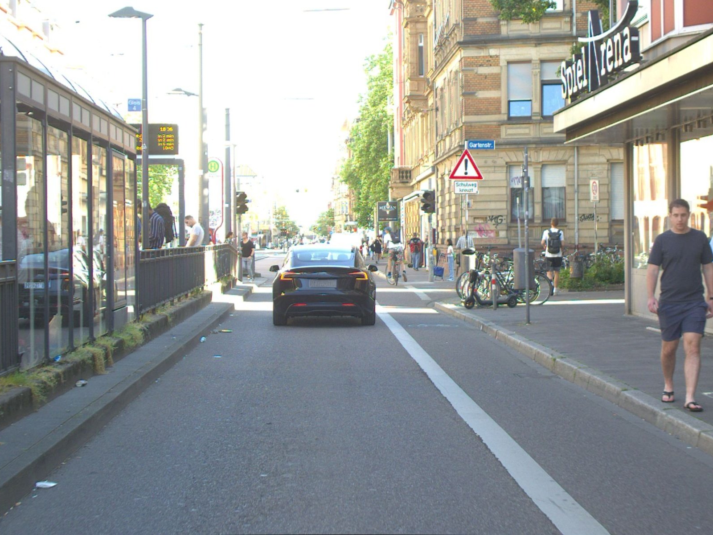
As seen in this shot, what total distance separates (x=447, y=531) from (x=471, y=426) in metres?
4.76

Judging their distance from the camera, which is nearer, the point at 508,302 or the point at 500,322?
the point at 500,322

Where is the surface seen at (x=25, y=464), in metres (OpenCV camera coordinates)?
(-2.05, 1.21, 9.42)

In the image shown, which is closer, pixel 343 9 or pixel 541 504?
pixel 541 504

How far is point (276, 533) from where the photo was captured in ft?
26.6

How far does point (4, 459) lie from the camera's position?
9.52 meters

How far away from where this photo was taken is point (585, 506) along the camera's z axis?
8.99 metres

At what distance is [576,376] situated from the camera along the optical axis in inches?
691

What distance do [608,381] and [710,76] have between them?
372 centimetres

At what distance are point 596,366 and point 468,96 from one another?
41.2 meters

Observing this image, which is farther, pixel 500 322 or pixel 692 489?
pixel 500 322

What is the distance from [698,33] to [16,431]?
12.6 metres

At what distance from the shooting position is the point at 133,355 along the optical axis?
56.6 ft

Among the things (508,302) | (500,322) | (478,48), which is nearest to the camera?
(500,322)

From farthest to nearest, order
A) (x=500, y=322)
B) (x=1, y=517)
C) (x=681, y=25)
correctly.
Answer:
(x=500, y=322) > (x=681, y=25) > (x=1, y=517)

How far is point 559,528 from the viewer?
8.32m

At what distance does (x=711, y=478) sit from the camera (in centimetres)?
1015

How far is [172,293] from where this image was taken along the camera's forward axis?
76.4ft

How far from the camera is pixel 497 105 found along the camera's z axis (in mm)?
55176

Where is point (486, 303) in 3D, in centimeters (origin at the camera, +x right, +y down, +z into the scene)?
(270, 75, 3164)

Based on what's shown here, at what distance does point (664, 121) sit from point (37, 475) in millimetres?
13768

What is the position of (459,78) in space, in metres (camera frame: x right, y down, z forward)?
(4.20, -7.66, 62.29)

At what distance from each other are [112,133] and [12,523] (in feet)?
29.6
